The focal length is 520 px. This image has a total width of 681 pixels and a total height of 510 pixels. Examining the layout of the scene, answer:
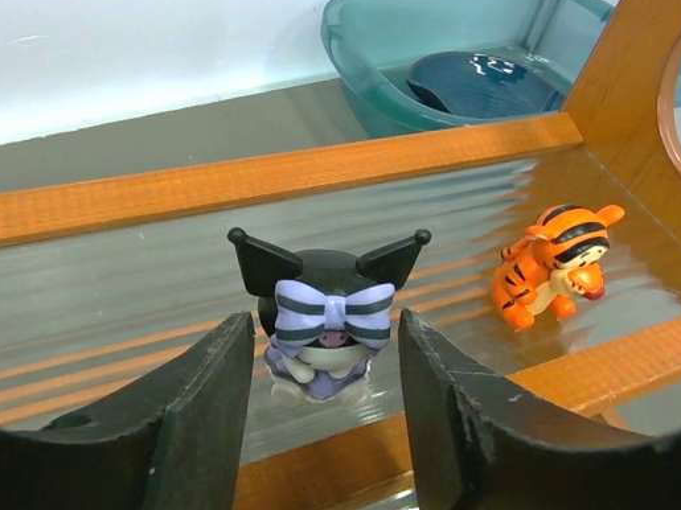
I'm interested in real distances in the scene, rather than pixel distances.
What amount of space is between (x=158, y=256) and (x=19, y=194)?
0.056 metres

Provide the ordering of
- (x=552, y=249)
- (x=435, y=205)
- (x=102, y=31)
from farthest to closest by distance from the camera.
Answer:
(x=102, y=31)
(x=435, y=205)
(x=552, y=249)

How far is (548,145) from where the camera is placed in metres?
0.269

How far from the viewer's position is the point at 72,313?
175mm

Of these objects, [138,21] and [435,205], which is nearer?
[435,205]

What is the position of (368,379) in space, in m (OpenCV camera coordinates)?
(0.009, 0.040, 0.167)

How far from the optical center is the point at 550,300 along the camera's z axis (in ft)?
0.622

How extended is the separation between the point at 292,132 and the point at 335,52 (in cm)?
8.5

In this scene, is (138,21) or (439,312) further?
(138,21)

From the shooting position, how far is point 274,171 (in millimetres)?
221

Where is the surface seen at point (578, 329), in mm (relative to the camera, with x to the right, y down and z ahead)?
(90, 28, 199)

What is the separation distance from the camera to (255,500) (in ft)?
0.441

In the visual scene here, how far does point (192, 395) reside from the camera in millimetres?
87

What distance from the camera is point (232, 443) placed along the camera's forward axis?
0.390 ft

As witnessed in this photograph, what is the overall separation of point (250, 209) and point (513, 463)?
17.2 cm

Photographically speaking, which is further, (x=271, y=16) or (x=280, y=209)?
(x=271, y=16)

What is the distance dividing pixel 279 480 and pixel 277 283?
0.055m

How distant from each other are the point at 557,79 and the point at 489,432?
68.5 centimetres

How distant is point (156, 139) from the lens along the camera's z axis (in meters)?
0.469

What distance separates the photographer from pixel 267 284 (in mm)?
133

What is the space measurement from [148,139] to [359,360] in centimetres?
39.6

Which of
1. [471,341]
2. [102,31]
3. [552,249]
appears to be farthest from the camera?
[102,31]

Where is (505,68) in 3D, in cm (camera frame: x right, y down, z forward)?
(18.4, -20.8, 58.2)
